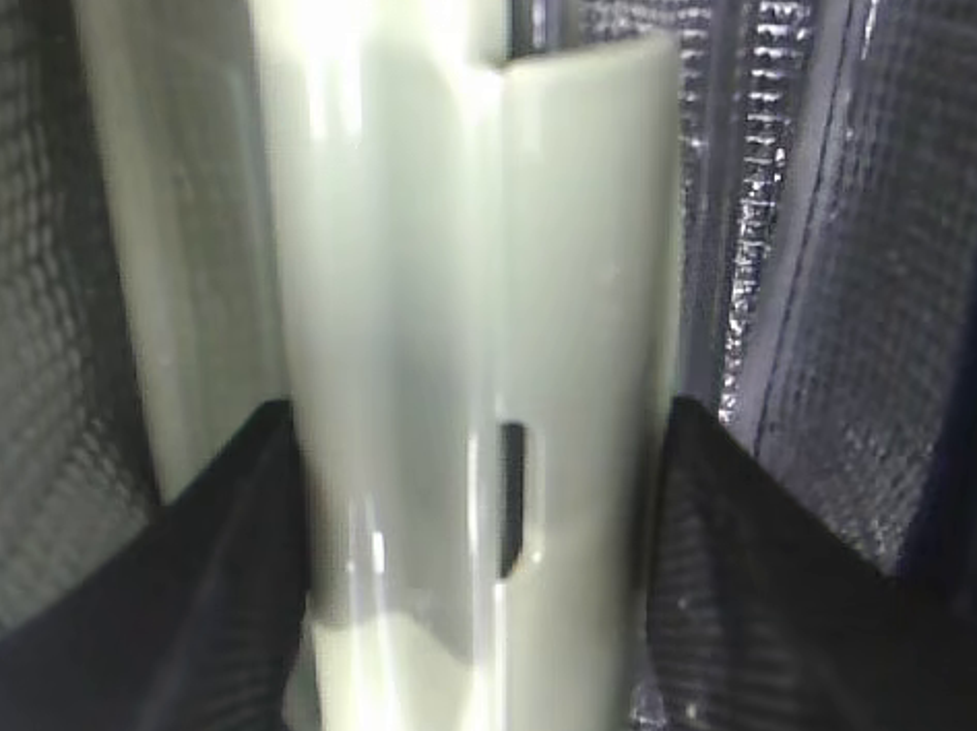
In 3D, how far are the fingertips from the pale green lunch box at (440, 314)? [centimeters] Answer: 3.4 centimeters, roughly.
